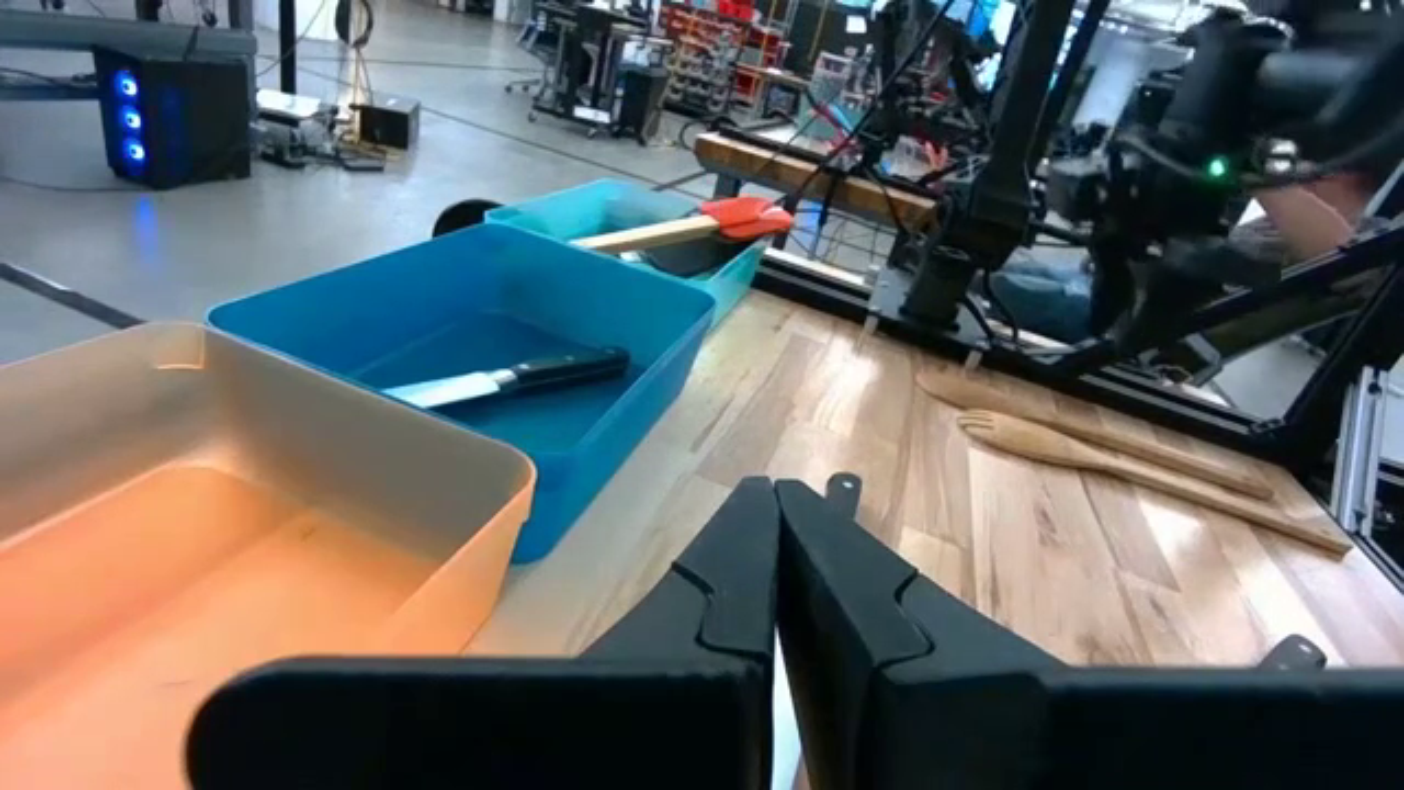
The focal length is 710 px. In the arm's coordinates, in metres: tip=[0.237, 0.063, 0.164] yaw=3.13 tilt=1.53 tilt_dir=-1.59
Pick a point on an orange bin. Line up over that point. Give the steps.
Orange bin: at (198, 505)
Spot straight below the gripper: below the picture
Offset right in the picture ≈ -0.201 m
Offset up in the picture ≈ 0.169 m
Picture right, in the arm's axes = (cos(yaw), sin(yaw)) = (cos(3.13), sin(3.13)) = (-1.000, 0.012)
Picture up, in the arm's axes = (-sin(yaw), cos(yaw)) = (-0.012, -1.000)
Move = offset right × picture right + offset up × picture up = -0.201 × (-1.000, 0.012) + 0.169 × (-0.012, -1.000) = (0.199, -0.171) m
Target = tip + move = (0.237, 0.063) + (0.199, -0.171) = (0.436, -0.108) m
Length of the move = √(0.199² + (-0.171)²) = 0.262 m
Lined up before the move (within 0.02 m)? 0.262 ≥ 0.02, so no
